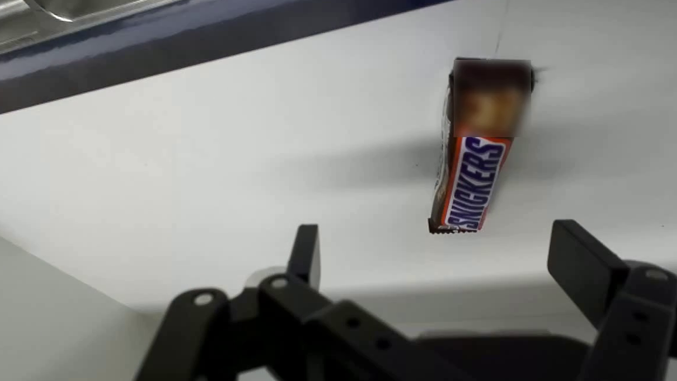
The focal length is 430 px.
Prompt: Estimate the distance from the camera to the purple snack at (472,171). Measure in inches. Roughly is fine. Just the number.
Response: 8

Prompt: Range to point (145,289)? Measure in inches. Roughly is fine. Just the number.
Response: 16

Prompt: Distance from camera to point (162,293) minus distance to point (432,111): what is it? Measure in inches. Roughly is fine. Just the number.
Response: 8

Prompt: Is point (347,206) nearer than 24 in to the camera or not? Answer yes or no.
Response: Yes.

